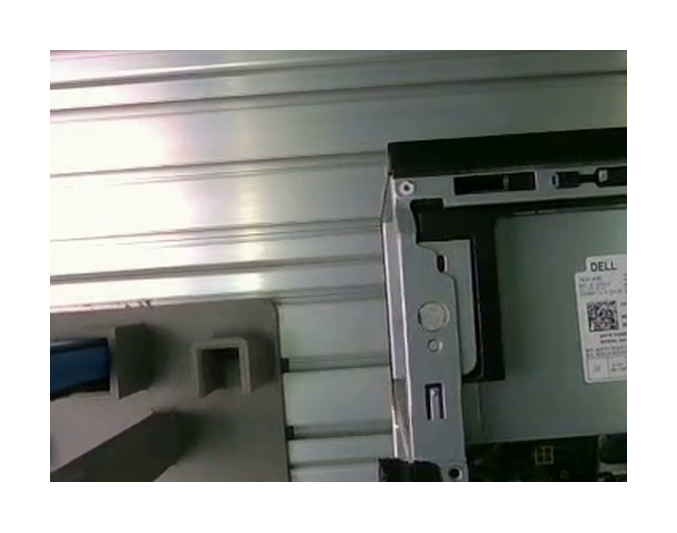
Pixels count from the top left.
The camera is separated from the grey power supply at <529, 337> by 20.9 cm.
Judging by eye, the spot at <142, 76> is 38.3 cm from the camera.
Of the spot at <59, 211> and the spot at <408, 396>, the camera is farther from the spot at <59, 211>.
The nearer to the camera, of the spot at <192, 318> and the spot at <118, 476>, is the spot at <118, 476>.
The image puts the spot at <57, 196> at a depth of 38.4 cm.
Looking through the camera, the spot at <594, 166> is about 20.0 cm away.
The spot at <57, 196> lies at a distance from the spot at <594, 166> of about 31.3 cm.
